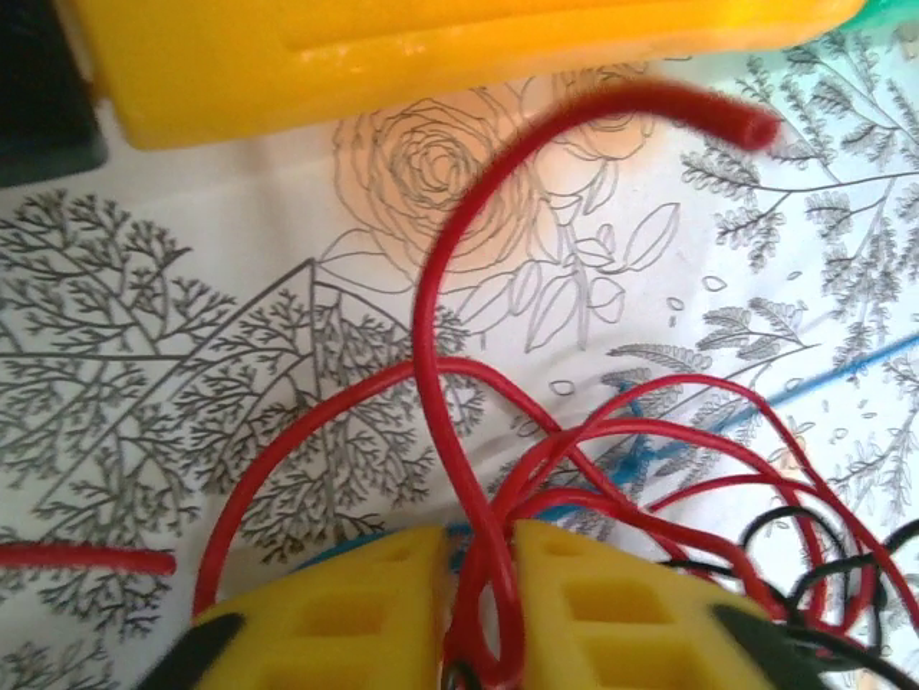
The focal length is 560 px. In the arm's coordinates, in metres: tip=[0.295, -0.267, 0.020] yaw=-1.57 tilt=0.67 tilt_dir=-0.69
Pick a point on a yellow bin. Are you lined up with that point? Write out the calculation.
Yellow bin: pixel (190, 71)
Going straight down, the gripper lands at: (461, 542)
Offset right in the image ≈ -0.044 m
Offset up in the image ≈ 0.057 m
Image right, in the arm's axes = (cos(yaw), sin(yaw)) = (cos(-1.57), sin(-1.57)) = (0.001, -1.000)
Image up, in the arm's axes = (-sin(yaw), cos(yaw)) = (1.000, 0.001)
Move = offset right · image right + offset up · image up = -0.044 · (0.001, -1.000) + 0.057 · (1.000, 0.001) = (0.057, 0.044) m
Goal = tip + move = (0.295, -0.267) + (0.057, 0.044) = (0.352, -0.223) m
Distance to move = √(0.057² + 0.044²) = 0.072 m
Lined up (within 0.02 m)? 0.072 ≥ 0.02, so no
